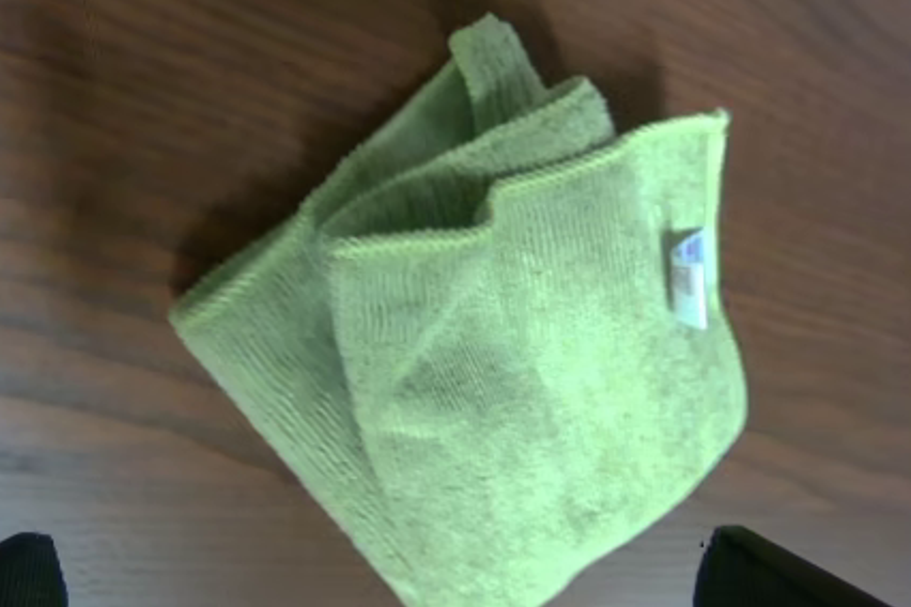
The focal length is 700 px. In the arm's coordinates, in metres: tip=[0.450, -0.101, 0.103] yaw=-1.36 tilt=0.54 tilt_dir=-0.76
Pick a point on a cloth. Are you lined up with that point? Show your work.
Cloth: at (439, 338)
Going straight down, the gripper lands at: (188, 380)
Offset right in the picture: about 0.056 m
Offset up in the picture: about 0.015 m
Picture right, in the arm's axes = (cos(yaw), sin(yaw)) = (cos(-1.36), sin(-1.36)) = (0.209, -0.978)
Picture up, in the arm's axes = (-sin(yaw), cos(yaw)) = (0.978, 0.209)
Move = offset right * picture right + offset up * picture up = 0.056 * (0.209, -0.978) + 0.015 * (0.978, 0.209) = (0.026, -0.052) m
Goal = tip + move = (0.450, -0.101) + (0.026, -0.052) = (0.476, -0.153) m
Distance to move = sqrt(0.026^2 + (-0.052)^2) = 0.058 m
Lined up (within 0.02 m)? 0.058 >= 0.02, so no
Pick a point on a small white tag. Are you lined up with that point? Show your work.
Small white tag: at (687, 255)
Going straight down, the gripper lands at: (188, 380)
Offset right in the picture: about 0.138 m
Offset up in the picture: about 0.034 m
Picture right, in the arm's axes = (cos(yaw), sin(yaw)) = (cos(-1.36), sin(-1.36)) = (0.209, -0.978)
Picture up, in the arm's axes = (-sin(yaw), cos(yaw)) = (0.978, 0.209)
Move = offset right * picture right + offset up * picture up = 0.138 * (0.209, -0.978) + 0.034 * (0.978, 0.209) = (0.062, -0.128) m
Goal = tip + move = (0.450, -0.101) + (0.062, -0.128) = (0.512, -0.229) m
Distance to move = sqrt(0.062^2 + (-0.128)^2) = 0.142 m
Lined up (within 0.02 m)? 0.142 >= 0.02, so no
